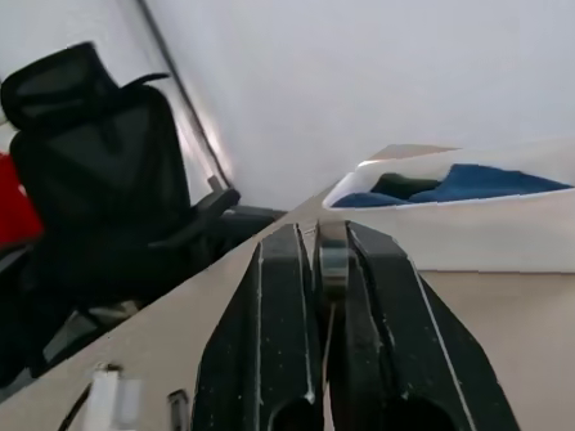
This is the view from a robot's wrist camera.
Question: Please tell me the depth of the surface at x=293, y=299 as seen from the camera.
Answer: Around 7.1 cm

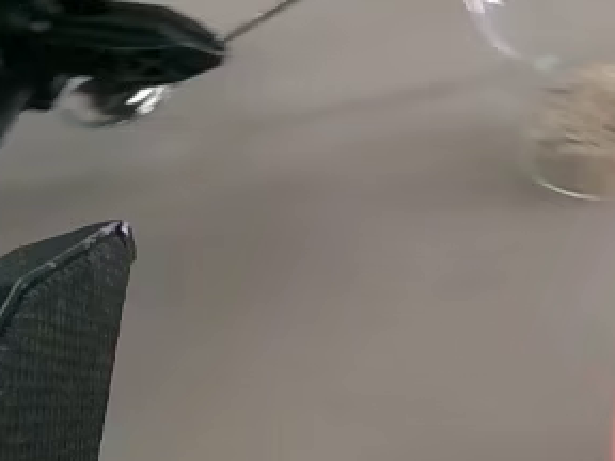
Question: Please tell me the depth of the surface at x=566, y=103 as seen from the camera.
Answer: Around 29.6 cm

